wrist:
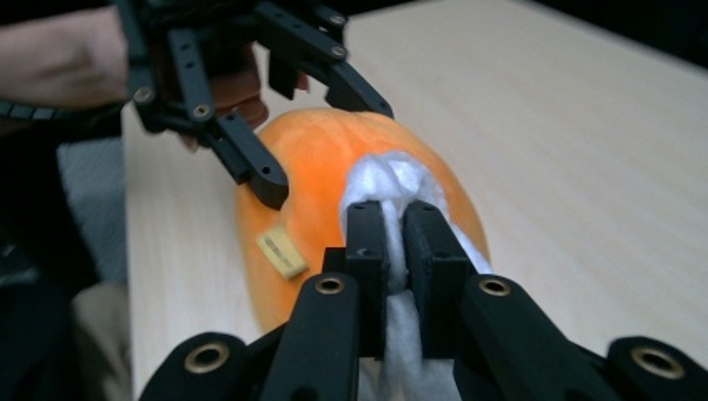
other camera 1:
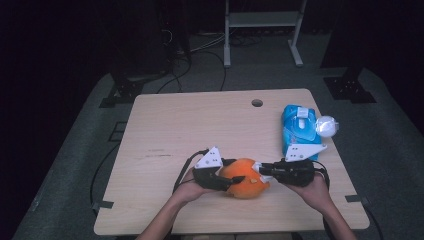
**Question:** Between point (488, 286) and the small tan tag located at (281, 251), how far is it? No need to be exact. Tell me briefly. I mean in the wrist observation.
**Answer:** Around 7 cm.

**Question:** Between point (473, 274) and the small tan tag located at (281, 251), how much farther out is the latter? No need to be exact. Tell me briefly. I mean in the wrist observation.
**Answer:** By about 4 cm.

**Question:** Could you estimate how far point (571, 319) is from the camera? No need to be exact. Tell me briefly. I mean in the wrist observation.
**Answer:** Maybe 22 cm.

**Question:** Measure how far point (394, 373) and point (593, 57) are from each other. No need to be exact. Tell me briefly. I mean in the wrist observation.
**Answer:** Looks like 51 cm.

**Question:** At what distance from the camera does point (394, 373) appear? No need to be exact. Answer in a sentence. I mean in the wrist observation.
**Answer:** It's about 8 cm away.

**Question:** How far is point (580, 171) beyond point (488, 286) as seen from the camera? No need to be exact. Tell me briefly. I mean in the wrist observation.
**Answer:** Roughly 24 cm farther from the camera.

